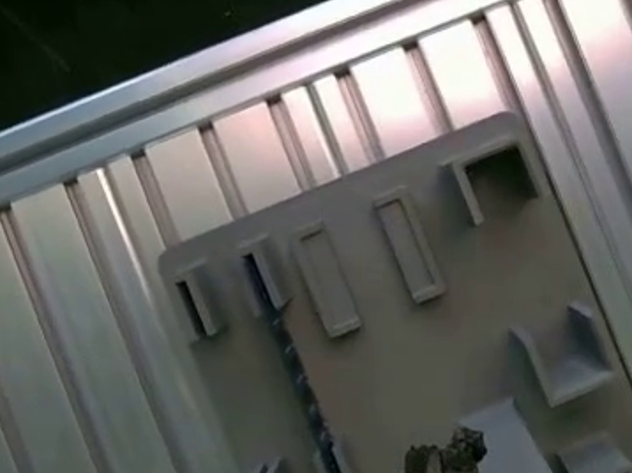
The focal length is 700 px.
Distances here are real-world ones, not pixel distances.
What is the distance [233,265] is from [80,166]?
10.0 cm

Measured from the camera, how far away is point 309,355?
37.6 cm

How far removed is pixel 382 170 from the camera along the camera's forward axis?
366 mm

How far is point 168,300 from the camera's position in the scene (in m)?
0.389

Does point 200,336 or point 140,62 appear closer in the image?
point 200,336

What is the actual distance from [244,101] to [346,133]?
2.28 inches

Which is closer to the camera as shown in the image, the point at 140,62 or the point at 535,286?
the point at 535,286

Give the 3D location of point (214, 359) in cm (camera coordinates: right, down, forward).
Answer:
(-5.2, 6.4, 38.2)

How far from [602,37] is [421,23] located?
0.325 ft

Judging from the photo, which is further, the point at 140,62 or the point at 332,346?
the point at 140,62

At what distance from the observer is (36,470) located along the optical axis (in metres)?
0.402

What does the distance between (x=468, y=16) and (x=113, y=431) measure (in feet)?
0.964

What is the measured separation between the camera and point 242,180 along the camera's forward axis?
0.381 metres

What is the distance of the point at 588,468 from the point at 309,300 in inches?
6.36

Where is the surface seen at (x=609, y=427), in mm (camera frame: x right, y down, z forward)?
(155, 102, 363)

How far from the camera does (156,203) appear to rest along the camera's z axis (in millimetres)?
392

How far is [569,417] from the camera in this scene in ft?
1.197

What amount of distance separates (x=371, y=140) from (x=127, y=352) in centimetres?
17.3

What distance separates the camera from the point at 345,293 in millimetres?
363

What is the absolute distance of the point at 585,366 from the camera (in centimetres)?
34.5

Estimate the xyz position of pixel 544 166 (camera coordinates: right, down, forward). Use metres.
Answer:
(0.123, -0.037, 0.366)
